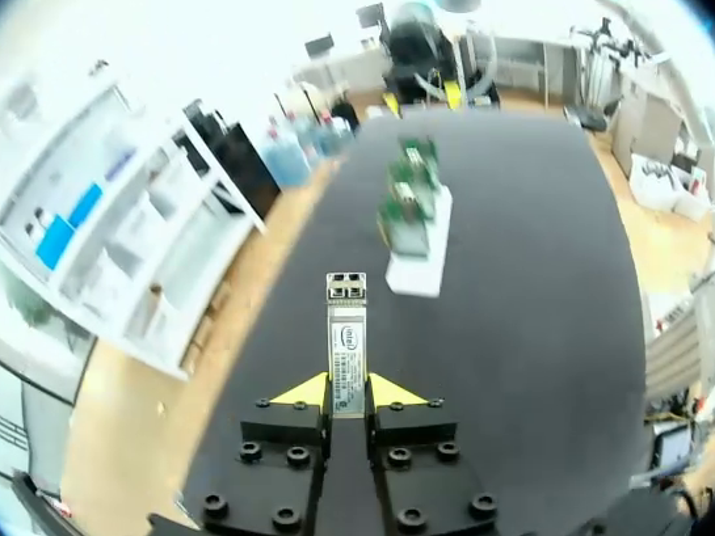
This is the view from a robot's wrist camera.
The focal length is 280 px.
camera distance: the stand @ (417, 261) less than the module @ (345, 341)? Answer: no
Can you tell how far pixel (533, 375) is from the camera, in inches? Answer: 11.5 inches
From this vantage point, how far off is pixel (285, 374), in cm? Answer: 40.0 centimeters
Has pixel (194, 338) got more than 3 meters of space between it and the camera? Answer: no
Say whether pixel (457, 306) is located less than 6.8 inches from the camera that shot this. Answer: no
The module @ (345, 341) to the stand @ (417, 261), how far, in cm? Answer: 32.7 centimeters
